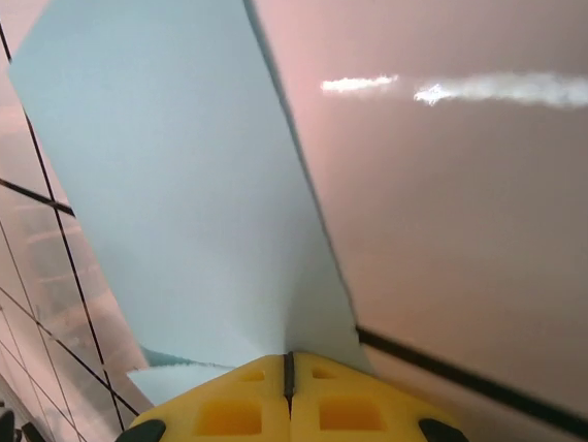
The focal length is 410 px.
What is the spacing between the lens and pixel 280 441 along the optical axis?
0.06 metres

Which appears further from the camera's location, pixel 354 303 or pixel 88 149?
pixel 88 149

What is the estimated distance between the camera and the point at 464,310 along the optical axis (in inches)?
2.47

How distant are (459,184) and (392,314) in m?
0.03

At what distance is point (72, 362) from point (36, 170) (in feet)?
0.43

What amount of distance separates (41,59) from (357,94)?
114mm

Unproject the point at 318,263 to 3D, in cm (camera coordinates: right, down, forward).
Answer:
(0.5, 0.8, 7.9)

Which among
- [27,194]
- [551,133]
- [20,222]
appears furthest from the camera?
[20,222]

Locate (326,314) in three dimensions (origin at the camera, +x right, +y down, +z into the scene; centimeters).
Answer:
(0.7, 1.9, 8.2)

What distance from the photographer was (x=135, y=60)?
0.09m

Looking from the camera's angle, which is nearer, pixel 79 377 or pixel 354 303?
pixel 354 303

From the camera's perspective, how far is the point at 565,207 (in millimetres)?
50

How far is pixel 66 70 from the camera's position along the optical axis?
0.385 feet

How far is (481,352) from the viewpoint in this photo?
6.3 cm

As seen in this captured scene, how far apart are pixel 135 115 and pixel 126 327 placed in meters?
0.09

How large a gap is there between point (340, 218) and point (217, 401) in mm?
38

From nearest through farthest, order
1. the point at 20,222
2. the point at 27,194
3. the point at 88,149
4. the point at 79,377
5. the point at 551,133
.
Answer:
the point at 551,133, the point at 88,149, the point at 27,194, the point at 20,222, the point at 79,377

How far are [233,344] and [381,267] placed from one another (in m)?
0.06

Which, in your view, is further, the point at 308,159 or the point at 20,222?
the point at 20,222

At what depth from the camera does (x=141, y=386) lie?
0.550ft

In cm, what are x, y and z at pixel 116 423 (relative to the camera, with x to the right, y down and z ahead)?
(-9.9, 11.2, 22.0)

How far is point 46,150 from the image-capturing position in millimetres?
148

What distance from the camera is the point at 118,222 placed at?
5.11 inches
